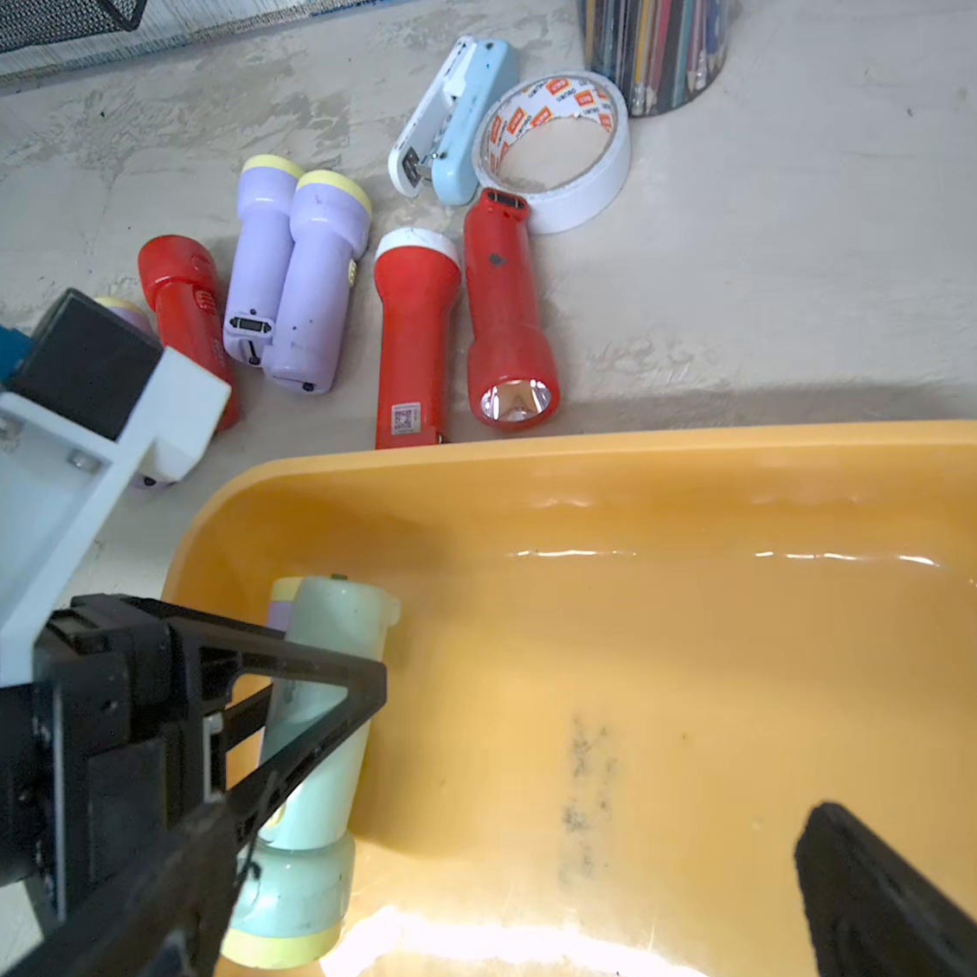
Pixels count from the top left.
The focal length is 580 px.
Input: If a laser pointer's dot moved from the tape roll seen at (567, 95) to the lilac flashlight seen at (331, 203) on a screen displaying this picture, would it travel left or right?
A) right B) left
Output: B) left
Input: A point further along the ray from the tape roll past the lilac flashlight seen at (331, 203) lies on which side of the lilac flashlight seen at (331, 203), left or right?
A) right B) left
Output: B) left
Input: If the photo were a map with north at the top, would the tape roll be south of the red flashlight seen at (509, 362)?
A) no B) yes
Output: A) no
